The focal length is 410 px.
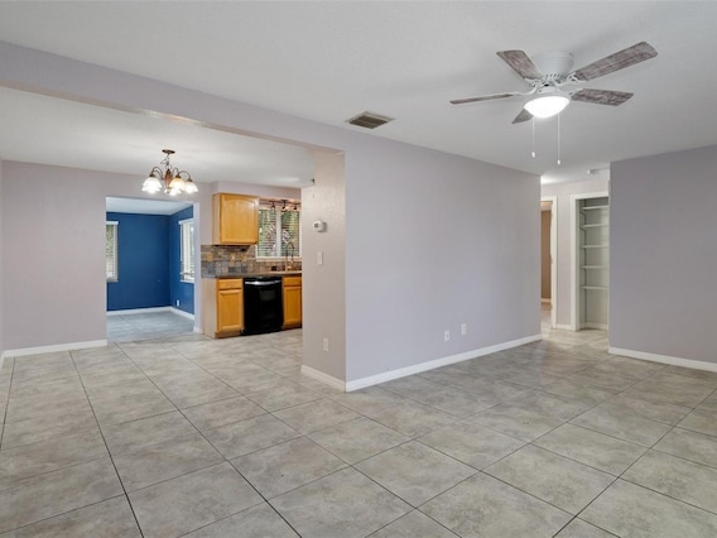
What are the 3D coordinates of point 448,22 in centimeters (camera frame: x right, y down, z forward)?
(46, -124, 206)

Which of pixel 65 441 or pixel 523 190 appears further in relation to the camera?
pixel 523 190

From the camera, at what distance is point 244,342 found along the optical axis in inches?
239

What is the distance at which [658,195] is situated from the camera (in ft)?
15.2

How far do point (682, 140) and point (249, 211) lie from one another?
19.2ft

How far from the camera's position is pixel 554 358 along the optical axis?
489 centimetres

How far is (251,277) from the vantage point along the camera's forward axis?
6.66 metres

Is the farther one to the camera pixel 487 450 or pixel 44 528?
pixel 487 450

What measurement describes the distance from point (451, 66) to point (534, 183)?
3783mm

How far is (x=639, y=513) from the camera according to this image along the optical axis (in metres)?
1.96

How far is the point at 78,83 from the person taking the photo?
253 centimetres

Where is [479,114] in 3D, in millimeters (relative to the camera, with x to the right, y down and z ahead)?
(995, -1271, 3354)

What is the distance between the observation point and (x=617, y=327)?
16.5 ft

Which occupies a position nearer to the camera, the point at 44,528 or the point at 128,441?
the point at 44,528

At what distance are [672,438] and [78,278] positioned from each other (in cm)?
666

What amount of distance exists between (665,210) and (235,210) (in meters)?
5.92

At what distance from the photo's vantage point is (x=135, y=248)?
31.9ft

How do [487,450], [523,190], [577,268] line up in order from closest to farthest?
[487,450] < [523,190] < [577,268]

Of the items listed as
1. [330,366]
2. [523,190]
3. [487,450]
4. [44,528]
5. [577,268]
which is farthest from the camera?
[577,268]

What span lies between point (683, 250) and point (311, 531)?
15.8ft

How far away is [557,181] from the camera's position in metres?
6.41

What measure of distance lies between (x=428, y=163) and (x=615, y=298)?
2.93 metres

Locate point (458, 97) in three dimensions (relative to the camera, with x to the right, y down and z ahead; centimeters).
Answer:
(74, -126, 301)
